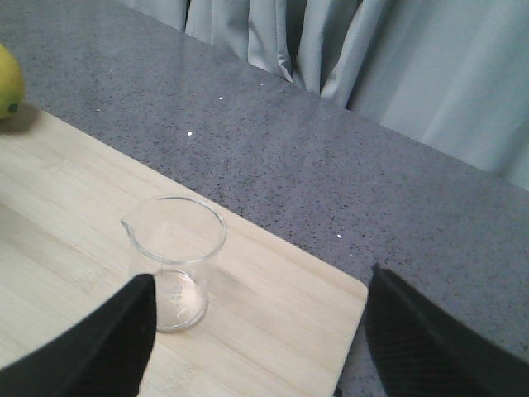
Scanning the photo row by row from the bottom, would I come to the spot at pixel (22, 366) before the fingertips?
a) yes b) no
a

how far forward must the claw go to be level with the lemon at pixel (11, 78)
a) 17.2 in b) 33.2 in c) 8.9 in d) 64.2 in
c

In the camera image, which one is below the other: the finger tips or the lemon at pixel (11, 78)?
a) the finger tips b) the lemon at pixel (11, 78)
a

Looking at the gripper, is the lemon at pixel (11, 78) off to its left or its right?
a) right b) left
b

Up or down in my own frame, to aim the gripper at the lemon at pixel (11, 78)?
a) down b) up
b

